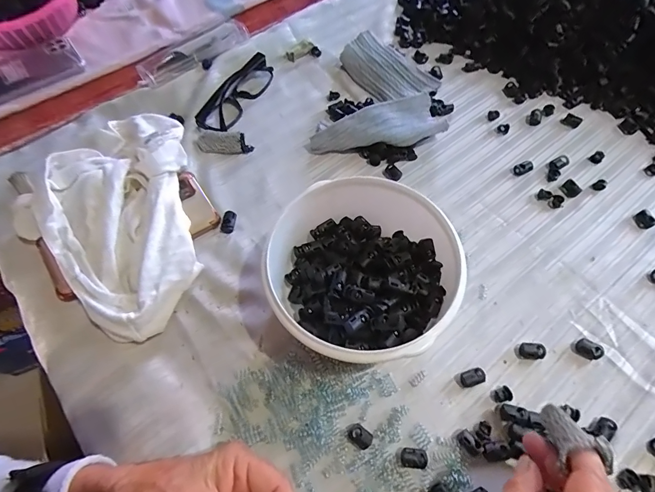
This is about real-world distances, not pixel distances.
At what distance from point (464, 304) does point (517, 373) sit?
7.5 cm

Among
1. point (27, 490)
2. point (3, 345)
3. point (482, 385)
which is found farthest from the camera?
point (3, 345)

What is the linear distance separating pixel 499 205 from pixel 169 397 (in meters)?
0.39

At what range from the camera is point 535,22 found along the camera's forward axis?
492mm

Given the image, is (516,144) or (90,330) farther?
(516,144)

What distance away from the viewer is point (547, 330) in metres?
0.35

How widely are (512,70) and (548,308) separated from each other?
339 mm

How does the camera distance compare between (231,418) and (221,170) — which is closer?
(231,418)

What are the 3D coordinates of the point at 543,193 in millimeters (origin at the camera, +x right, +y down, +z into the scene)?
(243, -59, 419)

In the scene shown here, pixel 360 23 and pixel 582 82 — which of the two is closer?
pixel 582 82

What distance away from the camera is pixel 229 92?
521mm

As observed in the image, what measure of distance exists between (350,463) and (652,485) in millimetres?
230

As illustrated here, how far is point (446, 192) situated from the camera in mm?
430

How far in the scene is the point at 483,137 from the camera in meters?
0.47

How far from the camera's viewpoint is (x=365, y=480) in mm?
297

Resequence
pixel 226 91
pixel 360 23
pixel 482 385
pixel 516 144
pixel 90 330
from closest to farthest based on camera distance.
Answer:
pixel 482 385, pixel 90 330, pixel 516 144, pixel 226 91, pixel 360 23

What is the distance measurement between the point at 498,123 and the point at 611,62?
16.4 centimetres

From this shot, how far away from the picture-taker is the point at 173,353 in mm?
352

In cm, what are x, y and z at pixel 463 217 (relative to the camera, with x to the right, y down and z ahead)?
(15.0, -3.1, 41.3)

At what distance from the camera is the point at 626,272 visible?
37.5 centimetres

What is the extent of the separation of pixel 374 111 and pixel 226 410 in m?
0.35

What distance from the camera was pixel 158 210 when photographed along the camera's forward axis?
373 millimetres

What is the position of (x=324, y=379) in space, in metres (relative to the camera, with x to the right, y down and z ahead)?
(-0.002, 0.117, 0.331)
